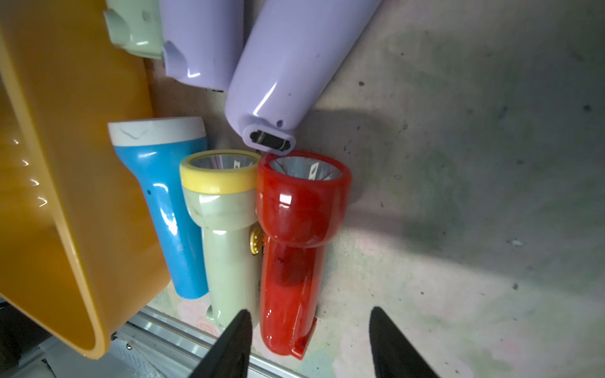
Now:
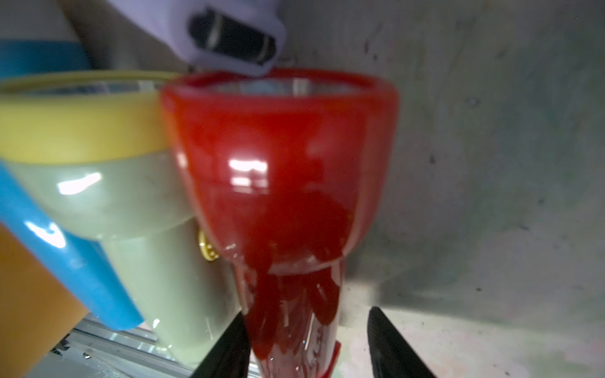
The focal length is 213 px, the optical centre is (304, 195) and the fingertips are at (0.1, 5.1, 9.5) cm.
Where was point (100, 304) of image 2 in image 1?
[182, 277]
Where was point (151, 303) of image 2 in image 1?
[219, 272]
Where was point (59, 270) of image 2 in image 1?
[168, 251]
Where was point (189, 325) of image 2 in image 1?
[236, 290]
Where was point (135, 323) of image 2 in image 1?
[198, 294]
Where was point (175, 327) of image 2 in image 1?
[228, 290]
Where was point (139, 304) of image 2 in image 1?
[209, 275]
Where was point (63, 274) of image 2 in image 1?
[169, 254]
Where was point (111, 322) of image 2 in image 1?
[184, 292]
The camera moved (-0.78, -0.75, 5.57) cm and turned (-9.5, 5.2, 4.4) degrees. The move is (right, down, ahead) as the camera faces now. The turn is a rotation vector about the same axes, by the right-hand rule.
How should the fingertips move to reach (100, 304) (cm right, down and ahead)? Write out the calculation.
Match in image 1: (182, 277)
Lens distortion: small
Corrected for the turn = (182, 277) rotated by (9.5, -5.2, -4.4) degrees = (168, 252)
Parallax in x = 168 - 100 = 68 px
Pixels from centre = 168 - 304 = -136 px
Depth = (focal length * move right - pixels from centre * move ahead) / parallax = (213 * (-0.78) - (-136) * 5.57) / 68 = (-166.14 - (-757.52)) / 68 = 591.38 / 68 = 8.7 cm
Right of the camera: about -8.4 cm
Down from the camera: about 4.2 cm
From the fingertips = (right, down, depth) - fingertips = (-8.4, 4.2, 8.7) - (0.1, 5.1, 9.5) = (-8.5, -0.9, -0.8) cm
Between the fingers? no
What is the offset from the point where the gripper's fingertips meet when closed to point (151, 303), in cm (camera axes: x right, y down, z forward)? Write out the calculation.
Match in image 1: (219, 272)
Lens distortion: small
Corrected for the turn = (219, 272) rotated by (9.5, -5.2, -4.4) degrees = (205, 243)
Parallax in y = 243 - 303 = -60 px
Pixels from centre = 243 - 195 = 48 px
Depth = (focal length * move down - pixels from centre * move ahead) / parallax = (213 * (-0.75) - 48 * 5.57) / (-60) = (-159.75 - 267.36) / (-60) = -427.11 / (-60) = 7.1 cm
Right of the camera: about -5.2 cm
Down from the camera: about 3.4 cm
From the fingertips = (right, down, depth) - fingertips = (-5.2, 3.4, 7.1) - (0.1, 5.1, 9.5) = (-5.3, -1.7, -2.4) cm
Between the fingers? no
